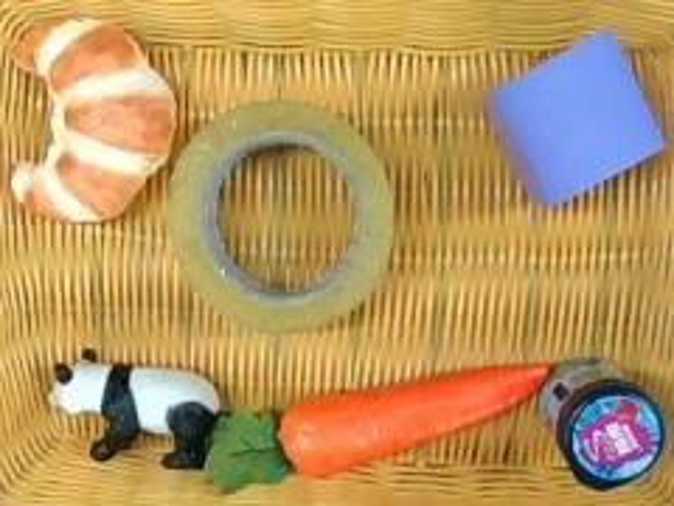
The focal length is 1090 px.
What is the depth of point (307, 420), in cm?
56.3
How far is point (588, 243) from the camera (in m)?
0.565
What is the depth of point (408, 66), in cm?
55.8
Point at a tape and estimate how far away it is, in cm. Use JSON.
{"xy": [262, 125], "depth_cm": 52.9}
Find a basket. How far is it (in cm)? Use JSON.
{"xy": [644, 271], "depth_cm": 56.1}
